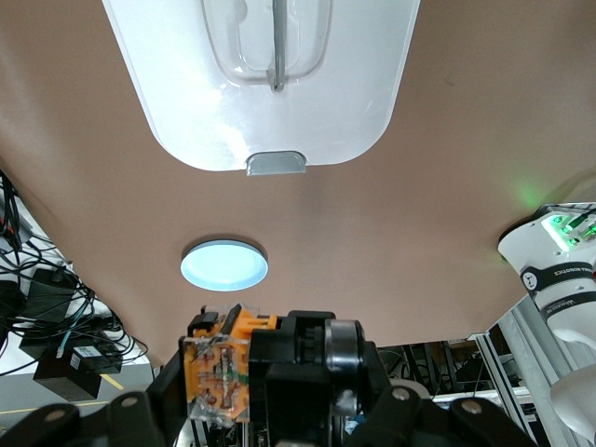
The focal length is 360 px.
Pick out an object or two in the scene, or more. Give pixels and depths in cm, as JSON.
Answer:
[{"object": "blue plate", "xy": [225, 264], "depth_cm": 79.4}, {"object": "orange switch", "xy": [217, 373], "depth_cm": 13.0}, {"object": "box", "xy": [262, 85], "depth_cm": 31.9}]

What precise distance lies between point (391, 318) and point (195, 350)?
109.3 centimetres

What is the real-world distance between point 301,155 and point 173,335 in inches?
34.75

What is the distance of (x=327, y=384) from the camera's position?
120 mm

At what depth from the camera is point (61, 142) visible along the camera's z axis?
1.700 feet

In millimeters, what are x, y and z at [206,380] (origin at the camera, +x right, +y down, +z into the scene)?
(-34, 57, 131)

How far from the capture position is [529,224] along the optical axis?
0.781 meters

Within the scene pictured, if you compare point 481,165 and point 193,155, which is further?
point 481,165

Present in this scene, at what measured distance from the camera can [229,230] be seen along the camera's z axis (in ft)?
2.345

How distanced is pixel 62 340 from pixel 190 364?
999mm

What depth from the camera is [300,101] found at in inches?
13.16

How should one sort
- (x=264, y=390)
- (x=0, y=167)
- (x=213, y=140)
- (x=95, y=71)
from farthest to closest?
(x=0, y=167)
(x=95, y=71)
(x=213, y=140)
(x=264, y=390)

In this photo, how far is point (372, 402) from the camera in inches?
4.66

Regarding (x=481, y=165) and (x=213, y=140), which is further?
(x=481, y=165)

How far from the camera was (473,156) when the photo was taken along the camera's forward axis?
2.063ft

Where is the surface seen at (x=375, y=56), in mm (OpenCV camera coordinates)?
(65, -145, 308)

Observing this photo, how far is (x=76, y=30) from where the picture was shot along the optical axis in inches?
16.02

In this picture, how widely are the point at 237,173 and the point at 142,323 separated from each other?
2.054 feet
